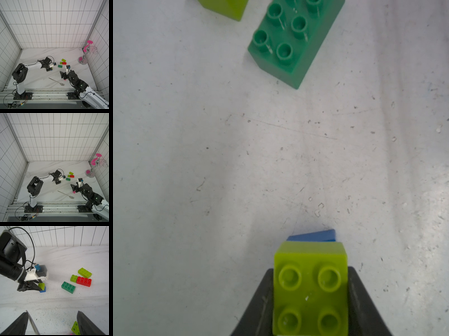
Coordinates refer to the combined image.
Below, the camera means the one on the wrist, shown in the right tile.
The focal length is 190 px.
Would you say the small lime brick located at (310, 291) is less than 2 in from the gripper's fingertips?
Yes
